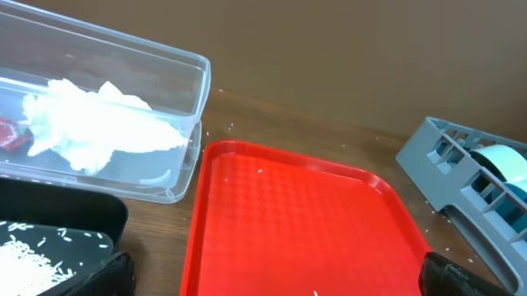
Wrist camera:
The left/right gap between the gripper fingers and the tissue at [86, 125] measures eighteen centimetres left.
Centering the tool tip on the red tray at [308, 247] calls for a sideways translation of three centimetres right.
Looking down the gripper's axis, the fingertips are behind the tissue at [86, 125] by nineteen centimetres.
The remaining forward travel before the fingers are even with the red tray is eighteen centimetres.
